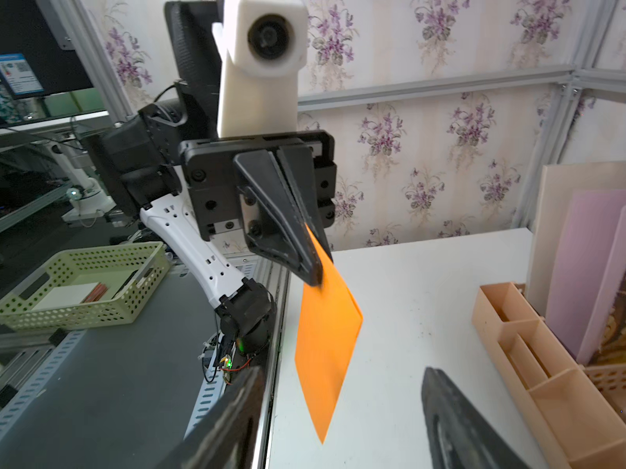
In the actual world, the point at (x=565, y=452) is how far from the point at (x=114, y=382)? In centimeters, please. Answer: Approximately 75.7 centimeters.
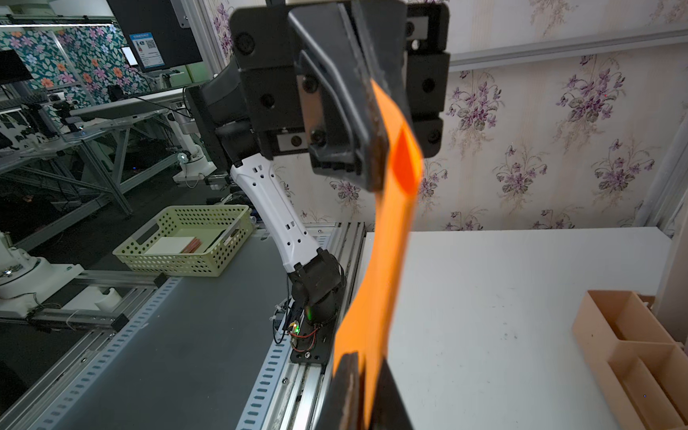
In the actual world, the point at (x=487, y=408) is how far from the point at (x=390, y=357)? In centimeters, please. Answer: Approximately 15.7 centimeters.
